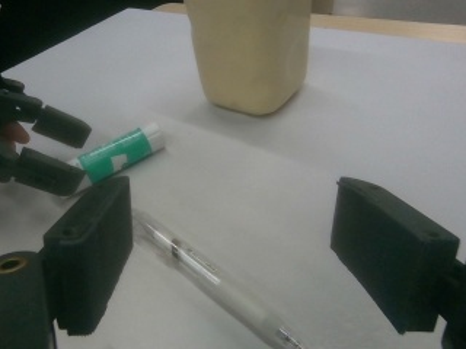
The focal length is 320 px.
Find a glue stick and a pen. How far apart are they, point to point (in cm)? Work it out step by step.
Glue stick: at (112, 156), depth ≈ 25.5 cm
Pen: at (230, 294), depth ≈ 17.6 cm
Difference in the image plane ≈ 12.0 cm
Depth difference = 25.5 − 17.6 = 7.9 cm
Straight-line distance = √(difference in the image plane² + depth difference²) = √(12.0² + 7.9²) = 14.4 cm
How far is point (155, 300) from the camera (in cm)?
18.3
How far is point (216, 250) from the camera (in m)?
0.200
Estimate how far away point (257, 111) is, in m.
0.283
